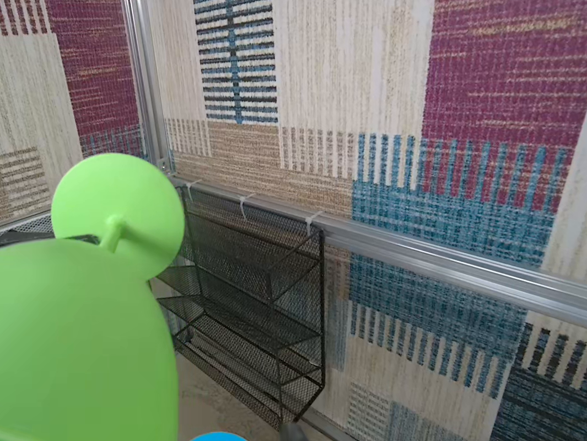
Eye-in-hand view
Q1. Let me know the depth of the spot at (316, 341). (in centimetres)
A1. 64.0 centimetres.

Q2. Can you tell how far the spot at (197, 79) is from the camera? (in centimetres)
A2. 63.8 centimetres.

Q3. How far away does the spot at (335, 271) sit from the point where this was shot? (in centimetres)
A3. 61.8 centimetres.

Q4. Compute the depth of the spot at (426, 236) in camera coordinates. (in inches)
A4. 20.2 inches.

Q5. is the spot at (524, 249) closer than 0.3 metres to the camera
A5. No.

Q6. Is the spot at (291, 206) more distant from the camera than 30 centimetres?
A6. Yes.

